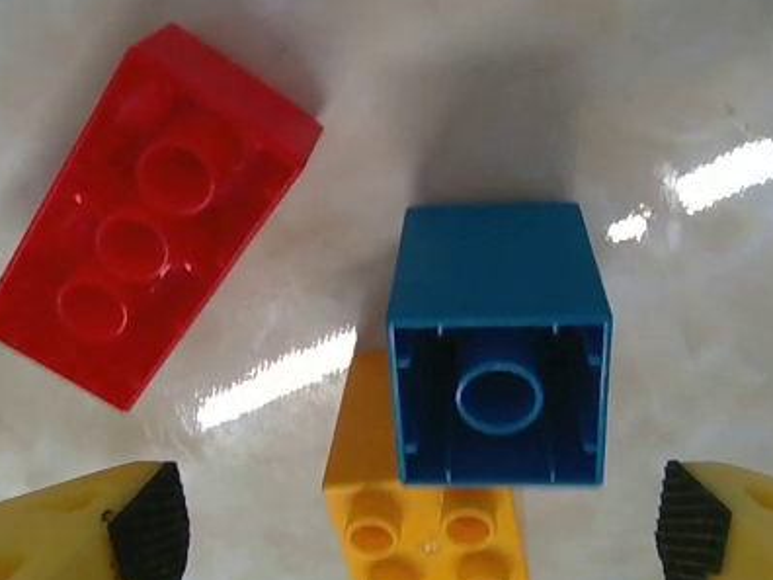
The correct sideways move for the gripper to avoid the blue brick seen at (500, 309) is to the left.
In the camera's frame, moving the yellow brick seen at (422, 547) to where the blue brick seen at (500, 309) is takes 11 mm right, 44 mm up and 24 mm back.
